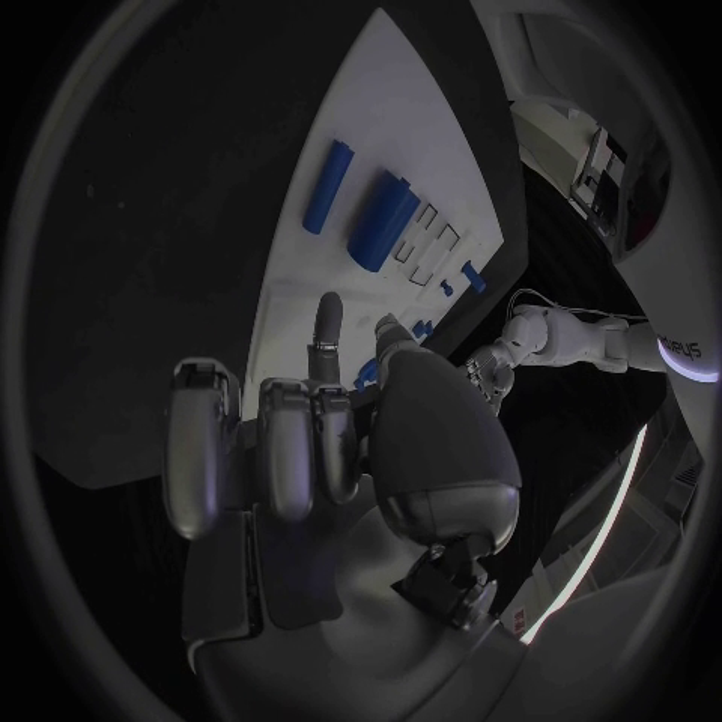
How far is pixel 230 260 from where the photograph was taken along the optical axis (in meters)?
0.123

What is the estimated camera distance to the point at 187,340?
143 millimetres

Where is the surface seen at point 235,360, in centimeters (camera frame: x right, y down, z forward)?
(-13.1, 0.0, 19.7)

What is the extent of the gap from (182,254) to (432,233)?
220 millimetres

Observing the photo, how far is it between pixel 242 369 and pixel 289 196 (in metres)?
0.164

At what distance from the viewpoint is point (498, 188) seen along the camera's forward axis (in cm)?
20.1

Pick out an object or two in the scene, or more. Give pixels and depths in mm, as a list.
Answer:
- cylinders [384, 221]: 132 mm

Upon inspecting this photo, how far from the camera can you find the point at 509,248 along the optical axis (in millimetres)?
354

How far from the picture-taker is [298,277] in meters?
0.164

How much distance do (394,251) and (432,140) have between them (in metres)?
0.093

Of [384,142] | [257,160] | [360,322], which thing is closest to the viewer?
[257,160]

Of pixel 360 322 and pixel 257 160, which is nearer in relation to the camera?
pixel 257 160

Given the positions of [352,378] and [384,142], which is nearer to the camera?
[384,142]

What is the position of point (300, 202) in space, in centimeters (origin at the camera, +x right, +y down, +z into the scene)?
(-3.8, -8.6, 11.9)

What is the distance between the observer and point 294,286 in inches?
6.56

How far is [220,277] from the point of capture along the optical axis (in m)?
0.127

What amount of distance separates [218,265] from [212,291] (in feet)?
0.066

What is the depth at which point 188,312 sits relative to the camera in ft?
0.418
